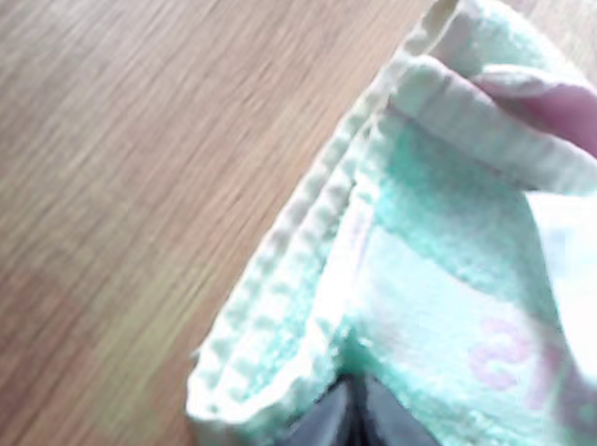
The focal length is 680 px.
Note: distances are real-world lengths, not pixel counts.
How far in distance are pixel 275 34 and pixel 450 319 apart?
0.10m

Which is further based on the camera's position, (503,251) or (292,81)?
(292,81)

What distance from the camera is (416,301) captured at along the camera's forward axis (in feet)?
0.45

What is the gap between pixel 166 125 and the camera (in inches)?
6.51

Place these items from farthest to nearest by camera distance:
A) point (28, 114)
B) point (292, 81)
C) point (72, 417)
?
1. point (292, 81)
2. point (28, 114)
3. point (72, 417)

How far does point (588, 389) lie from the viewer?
132mm

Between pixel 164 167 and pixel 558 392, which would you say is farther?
pixel 164 167

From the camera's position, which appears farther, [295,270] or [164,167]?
[164,167]

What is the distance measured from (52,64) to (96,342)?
2.63 inches

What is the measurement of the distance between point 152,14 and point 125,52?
15 millimetres

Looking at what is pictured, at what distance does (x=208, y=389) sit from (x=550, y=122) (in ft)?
0.31

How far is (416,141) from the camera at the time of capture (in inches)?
5.93

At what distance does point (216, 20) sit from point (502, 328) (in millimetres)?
108

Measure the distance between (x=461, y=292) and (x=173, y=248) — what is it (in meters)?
0.06

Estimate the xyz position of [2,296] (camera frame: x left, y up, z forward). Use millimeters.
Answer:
(57, -14, 137)

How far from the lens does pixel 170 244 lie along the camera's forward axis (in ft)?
0.50

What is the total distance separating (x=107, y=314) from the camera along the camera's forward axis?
14.1 centimetres

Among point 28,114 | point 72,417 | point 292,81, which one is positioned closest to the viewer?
point 72,417

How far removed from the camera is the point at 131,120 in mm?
163

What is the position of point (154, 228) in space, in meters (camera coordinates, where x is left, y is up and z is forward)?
(0.032, -0.001, 0.153)

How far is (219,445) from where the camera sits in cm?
12.3

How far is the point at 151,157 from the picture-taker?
160 millimetres

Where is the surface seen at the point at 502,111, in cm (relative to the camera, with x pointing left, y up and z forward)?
(-4.5, 2.4, 14.9)
